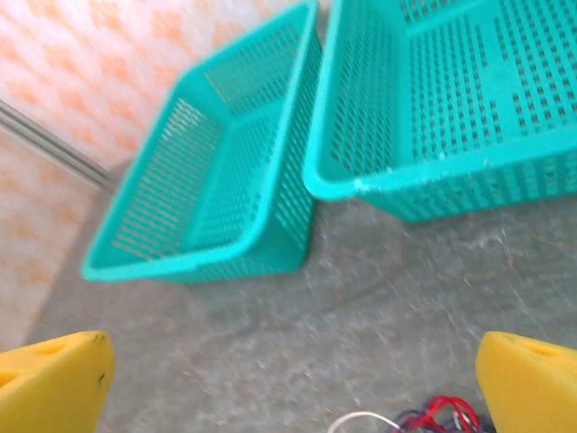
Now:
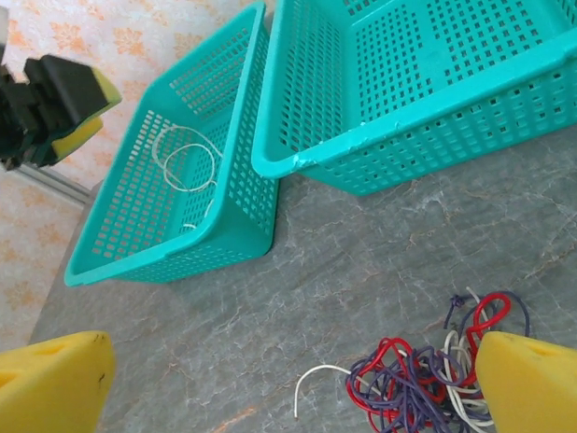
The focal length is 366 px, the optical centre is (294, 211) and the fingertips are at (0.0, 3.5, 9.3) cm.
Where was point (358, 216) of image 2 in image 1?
[404, 244]
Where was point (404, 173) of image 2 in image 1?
[465, 205]
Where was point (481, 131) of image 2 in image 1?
[565, 175]
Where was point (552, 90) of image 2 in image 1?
out of view
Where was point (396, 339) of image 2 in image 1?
[453, 398]
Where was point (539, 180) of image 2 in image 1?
out of view
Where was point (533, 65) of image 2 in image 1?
out of view
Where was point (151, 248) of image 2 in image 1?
[181, 256]
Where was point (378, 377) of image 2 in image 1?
out of view
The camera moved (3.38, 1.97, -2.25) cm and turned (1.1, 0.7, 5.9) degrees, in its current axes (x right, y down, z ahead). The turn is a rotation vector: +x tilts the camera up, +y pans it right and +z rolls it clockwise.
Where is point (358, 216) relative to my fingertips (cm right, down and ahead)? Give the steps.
In image 1: (404, 244)
Lens distortion: small
Corrected for the turn = (404, 244) rotated by (-1.1, -0.7, -5.9) degrees = (402, 240)
Parallax in x = 402 - 358 = 44 px
Pixels from centre = 402 - 294 = 108 px
Depth = (focal length * move right - pixels from centre * move ahead) / parallax = (366 * 3.38 - 108 * (-2.25)) / 44 = (1237.08 - (-243)) / 44 = 1480.08 / 44 = 33.6 cm
Right of the camera = (x - centre x) * depth / focal length = (358 - 294) * 33.6 / 366 = 5.9 cm
Down from the camera = (y - centre y) * depth / focal length = (216 - 211) * 33.6 / 366 = 0.5 cm
Offset = (right, down, depth) - fingertips = (5.9, 0.5, 33.6) - (0.0, 3.5, 9.3) = (5.9, -3.0, 24.3) cm
If I closed now, would that point be between the fingertips? no
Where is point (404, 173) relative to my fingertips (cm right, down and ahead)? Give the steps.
In image 1: (465, 205)
Lens distortion: small
Corrected for the turn = (465, 205) rotated by (-1.1, -0.7, -5.9) degrees = (458, 195)
Parallax in x = 458 - 404 = 54 px
Pixels from centre = 458 - 294 = 164 px
Depth = (focal length * move right - pixels from centre * move ahead) / parallax = (366 * 3.38 - 164 * (-2.25)) / 54 = (1237.08 - (-369)) / 54 = 1606.08 / 54 = 29.7 cm
Right of the camera = (x - centre x) * depth / focal length = (404 - 294) * 29.7 / 366 = 8.9 cm
Down from the camera = (y - centre y) * depth / focal length = (173 - 211) * 29.7 / 366 = -3.1 cm
Offset = (right, down, depth) - fingertips = (8.9, -3.1, 29.7) - (0.0, 3.5, 9.3) = (8.9, -6.6, 20.4) cm
If I closed now, would that point be between the fingertips? no
